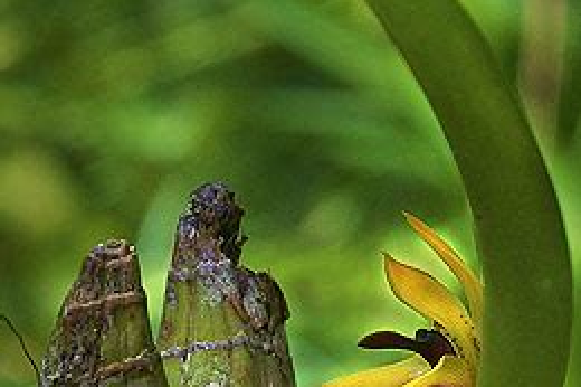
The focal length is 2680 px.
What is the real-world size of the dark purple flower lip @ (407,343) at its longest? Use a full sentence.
Along its longest axis, the dark purple flower lip @ (407,343) measures 2.0 centimeters.
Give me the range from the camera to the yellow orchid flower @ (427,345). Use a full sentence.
From the lens, the yellow orchid flower @ (427,345) is about 57.0 centimeters away.
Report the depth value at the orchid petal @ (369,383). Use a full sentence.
From where the picture was taken, the orchid petal @ (369,383) is about 57.6 centimeters away.
